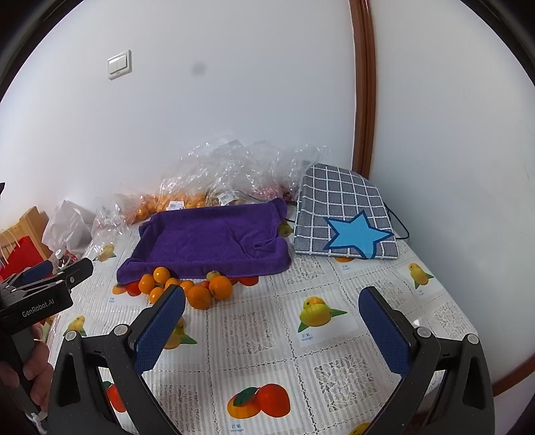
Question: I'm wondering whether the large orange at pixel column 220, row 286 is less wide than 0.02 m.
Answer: no

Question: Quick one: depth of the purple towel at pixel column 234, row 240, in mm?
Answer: It's roughly 454 mm from the lens.

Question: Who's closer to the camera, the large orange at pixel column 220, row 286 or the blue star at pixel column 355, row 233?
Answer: The large orange is in front.

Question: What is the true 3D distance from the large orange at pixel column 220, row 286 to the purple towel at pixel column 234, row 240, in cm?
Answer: Estimated: 14.5 cm.

